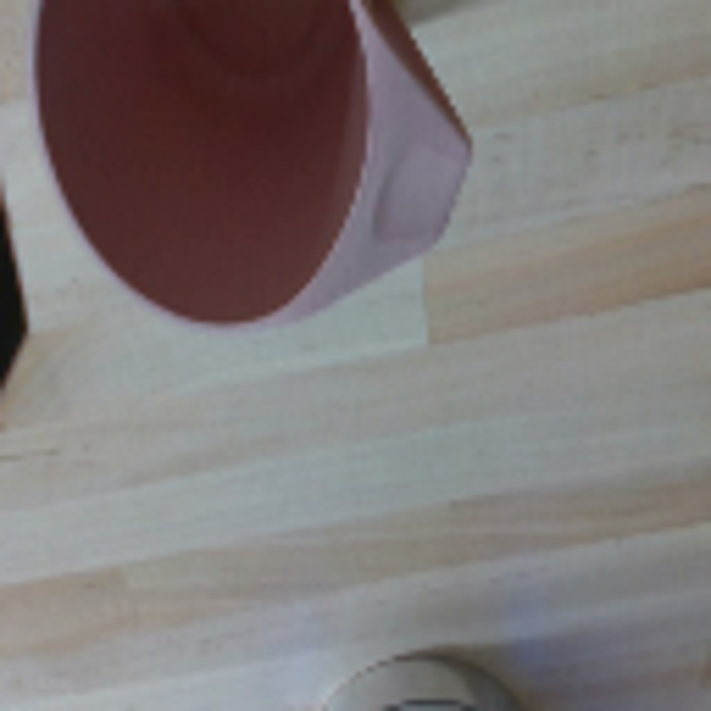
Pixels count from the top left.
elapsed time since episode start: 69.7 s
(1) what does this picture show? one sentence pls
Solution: A blurry close-up of a pink mug on a pale wood-strip surface, with parts of other objects at the left and bottom edges.
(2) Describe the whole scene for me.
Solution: A pink cup with an angular handle sits at the top left, its open mouth showing a dark reddish interior. The surface is light wood made of joined strips. A dark object is cut off at the left edge and a rounded greyish object pokes in at the bottom.
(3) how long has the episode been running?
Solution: 69.7 s
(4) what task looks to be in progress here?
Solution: Possibly handling or approaching the pink cup on the wooden surface, though no contact is visible so the task isn't certain.
(5) the depth at the surface at column 369, row 374, in meters? No need to be exact. Answer in JSON.
Solution: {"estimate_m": 0.30}
(6) For my depth test, please say which of the pink mug at pixel column 236, row 152 and the surface at column 152, row 452 is the farther object. Answer in JSON.
Solution: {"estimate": "surface at column 152, row 452"}
(7) depth check: the surface at column 536, row 436 beyond the surface at column 508, row 669? Answer in JSON.
Solution: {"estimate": false}
